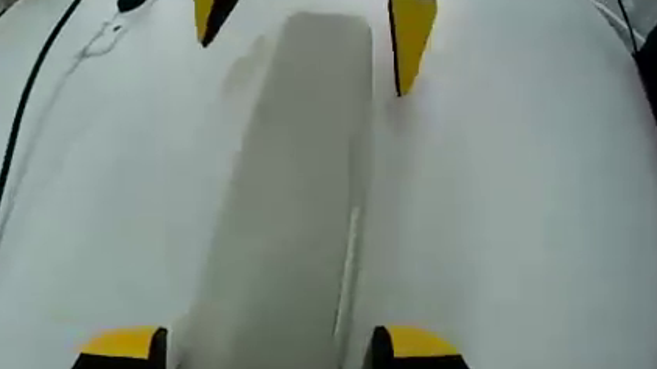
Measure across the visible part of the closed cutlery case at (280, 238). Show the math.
Actual size: about 6.7 cm
Opposite edges: (213, 230), (357, 248)
Apparent size = sqrt((357 - 213)^2 + (248 - 230)^2) = 145 px
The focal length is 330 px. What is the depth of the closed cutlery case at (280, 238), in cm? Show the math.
Distance from the camera = focal length * actual size / apparent size = 330 * 6.7 / 145 = 15.2 cm
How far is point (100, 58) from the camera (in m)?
0.26
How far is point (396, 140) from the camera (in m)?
0.17
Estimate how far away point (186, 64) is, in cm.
22.5
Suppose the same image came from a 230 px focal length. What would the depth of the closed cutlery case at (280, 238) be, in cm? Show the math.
Distance from the camera = focal length * actual size / apparent size = 230 * 6.7 / 145 = 10.6 cm
